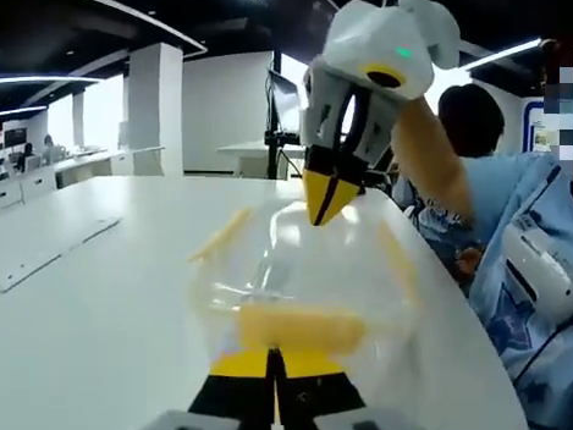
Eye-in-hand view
the spot at pixel <160, 82> depth (feet)	11.4
point-to-point distance the spot at pixel <160, 82>–the spot at pixel <194, 334> (feet)	14.6
measured depth of the spot at pixel <194, 334> (feet)	0.6
camera range to the spot at pixel <104, 144> (feet)	14.2
the spot at pixel <238, 180> z-depth (feet)	2.6
